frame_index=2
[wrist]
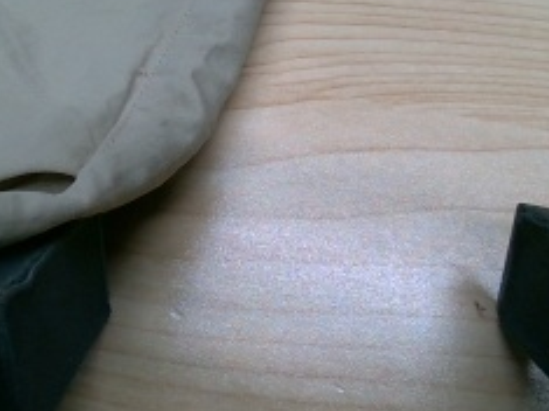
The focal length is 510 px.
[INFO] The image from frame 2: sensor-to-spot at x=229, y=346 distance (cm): 9.9
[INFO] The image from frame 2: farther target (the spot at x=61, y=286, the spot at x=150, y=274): spot at x=150, y=274
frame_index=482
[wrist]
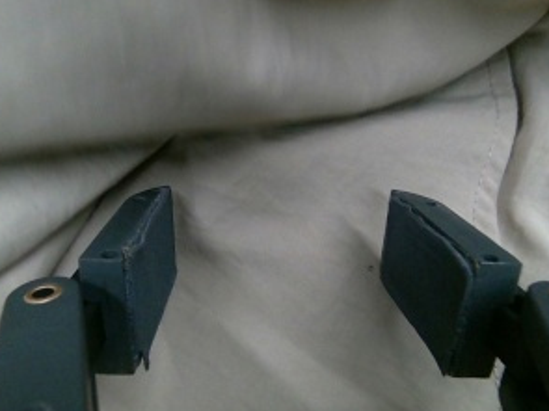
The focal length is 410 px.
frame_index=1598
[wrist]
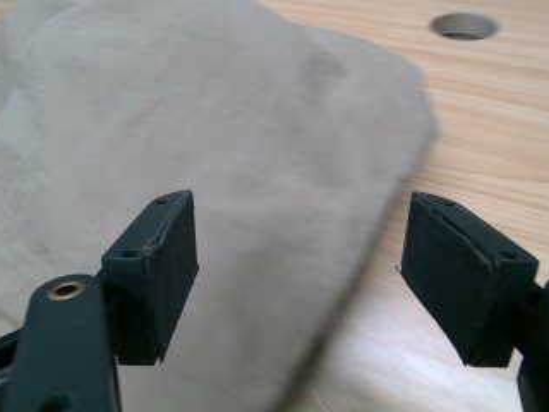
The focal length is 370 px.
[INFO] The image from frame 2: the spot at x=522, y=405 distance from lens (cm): 9.5
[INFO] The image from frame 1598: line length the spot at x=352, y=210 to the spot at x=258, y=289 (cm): 6.1
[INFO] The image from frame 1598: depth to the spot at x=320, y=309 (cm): 15.3
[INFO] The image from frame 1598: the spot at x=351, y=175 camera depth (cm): 19.8
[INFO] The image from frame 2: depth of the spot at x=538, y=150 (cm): 12.3
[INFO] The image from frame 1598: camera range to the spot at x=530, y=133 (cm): 20.8
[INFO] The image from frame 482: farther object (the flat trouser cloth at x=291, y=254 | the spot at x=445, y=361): flat trouser cloth at x=291, y=254
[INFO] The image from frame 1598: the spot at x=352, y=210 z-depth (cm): 18.5
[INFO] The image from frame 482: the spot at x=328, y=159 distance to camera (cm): 11.1
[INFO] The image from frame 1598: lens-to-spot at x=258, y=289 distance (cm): 16.2
